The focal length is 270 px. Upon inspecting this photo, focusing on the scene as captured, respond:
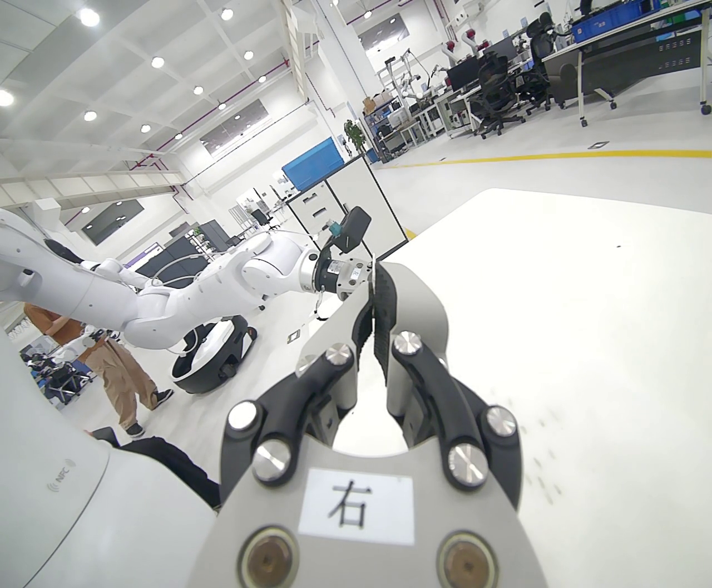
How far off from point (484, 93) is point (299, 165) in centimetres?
355.0

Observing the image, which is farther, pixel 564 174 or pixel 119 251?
pixel 119 251

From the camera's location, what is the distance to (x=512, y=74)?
12.583 ft

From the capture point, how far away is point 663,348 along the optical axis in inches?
9.00

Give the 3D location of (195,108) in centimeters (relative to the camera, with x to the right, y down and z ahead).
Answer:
(-380.8, -384.7, 557.6)

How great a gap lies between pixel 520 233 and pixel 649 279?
21.8cm

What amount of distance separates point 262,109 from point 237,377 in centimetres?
619.5

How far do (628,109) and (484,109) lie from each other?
242.1 cm

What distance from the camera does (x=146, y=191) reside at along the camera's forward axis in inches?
220.25

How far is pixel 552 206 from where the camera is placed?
49.2cm

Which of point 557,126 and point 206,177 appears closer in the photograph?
point 557,126

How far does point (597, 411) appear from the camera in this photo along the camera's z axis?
224 mm

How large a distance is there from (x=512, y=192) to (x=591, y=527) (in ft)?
2.022

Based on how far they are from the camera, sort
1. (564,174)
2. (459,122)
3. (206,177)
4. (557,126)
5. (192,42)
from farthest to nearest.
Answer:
1. (206,177)
2. (459,122)
3. (192,42)
4. (557,126)
5. (564,174)

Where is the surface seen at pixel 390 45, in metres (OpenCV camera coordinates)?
(0.537, -5.317, 5.781)

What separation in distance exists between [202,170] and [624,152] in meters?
7.340

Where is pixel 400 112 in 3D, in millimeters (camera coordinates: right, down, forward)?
(743, -3681, 5721)

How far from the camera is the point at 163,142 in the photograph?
5722 mm

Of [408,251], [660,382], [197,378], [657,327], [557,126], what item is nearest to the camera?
[660,382]

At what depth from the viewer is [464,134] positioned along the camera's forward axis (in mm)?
5109

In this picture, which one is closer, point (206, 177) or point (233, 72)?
point (233, 72)

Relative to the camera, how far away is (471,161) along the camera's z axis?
11.637 feet

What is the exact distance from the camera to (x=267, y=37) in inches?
188.54
